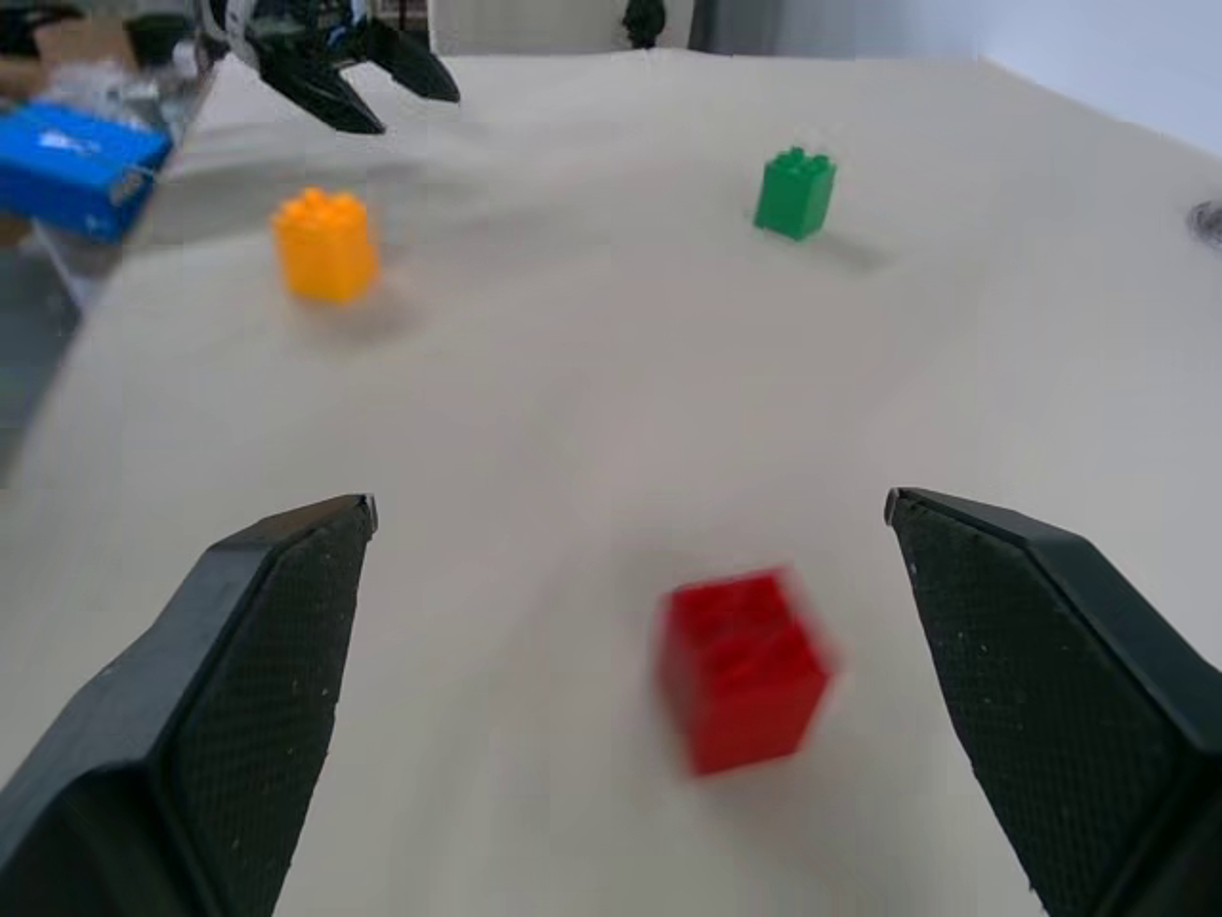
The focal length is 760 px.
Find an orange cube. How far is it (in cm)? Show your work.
Position in the image: (325, 239)
Edges: (311, 187), (338, 302)
Size in pixels = sqrt((338 - 311)**2 + (302 - 187)**2) = 118 px
Physical size ~ 5.2 cm
Depth = focal length * physical size / size in pixels = 760 * 5.2 / 118 = 33.5 cm
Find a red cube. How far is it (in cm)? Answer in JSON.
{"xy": [745, 673], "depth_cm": 16.5}
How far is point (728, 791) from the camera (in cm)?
17.9
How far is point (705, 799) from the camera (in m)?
0.178
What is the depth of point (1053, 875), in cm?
6.8
